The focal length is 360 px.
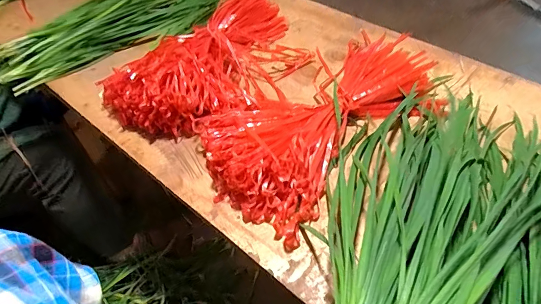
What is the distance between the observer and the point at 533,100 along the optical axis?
50.2cm

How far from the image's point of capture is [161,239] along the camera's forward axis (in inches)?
39.08

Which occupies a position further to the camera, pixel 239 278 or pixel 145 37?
pixel 239 278

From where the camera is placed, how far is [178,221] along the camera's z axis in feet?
3.397

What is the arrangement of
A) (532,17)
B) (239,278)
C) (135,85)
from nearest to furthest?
(135,85)
(239,278)
(532,17)

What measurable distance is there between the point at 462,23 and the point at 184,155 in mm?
1742

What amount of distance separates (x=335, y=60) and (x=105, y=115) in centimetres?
37.5

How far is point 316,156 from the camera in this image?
43.6 cm

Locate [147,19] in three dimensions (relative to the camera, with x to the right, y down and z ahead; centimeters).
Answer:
(-23.3, -25.0, 68.2)

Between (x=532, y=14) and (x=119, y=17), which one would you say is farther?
(x=532, y=14)

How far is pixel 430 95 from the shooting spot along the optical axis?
504mm

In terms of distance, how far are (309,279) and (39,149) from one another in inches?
24.66

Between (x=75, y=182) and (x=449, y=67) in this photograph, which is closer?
(x=449, y=67)

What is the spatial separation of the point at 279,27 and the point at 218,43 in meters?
0.145

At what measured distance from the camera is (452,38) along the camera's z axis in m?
1.715

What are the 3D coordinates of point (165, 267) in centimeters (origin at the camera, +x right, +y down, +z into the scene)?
(-27.6, 30.6, 95.3)

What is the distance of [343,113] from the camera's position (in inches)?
18.97

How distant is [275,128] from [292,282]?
183mm

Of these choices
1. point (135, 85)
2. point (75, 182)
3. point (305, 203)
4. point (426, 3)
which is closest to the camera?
point (305, 203)

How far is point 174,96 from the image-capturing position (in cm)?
48.4

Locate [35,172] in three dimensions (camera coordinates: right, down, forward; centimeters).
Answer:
(-46.7, 4.0, 71.9)

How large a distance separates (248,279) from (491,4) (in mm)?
1739

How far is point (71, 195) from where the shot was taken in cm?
81.9
